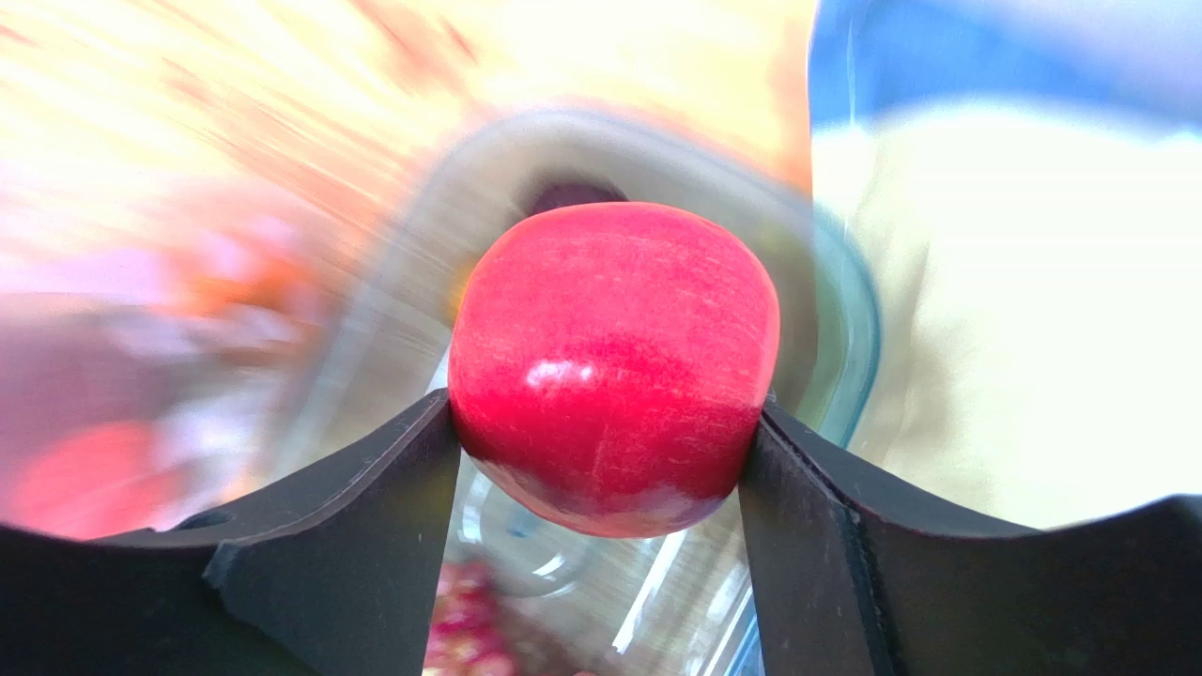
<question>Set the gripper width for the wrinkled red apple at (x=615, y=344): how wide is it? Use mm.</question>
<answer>64</answer>
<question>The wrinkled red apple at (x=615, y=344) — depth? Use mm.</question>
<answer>111</answer>
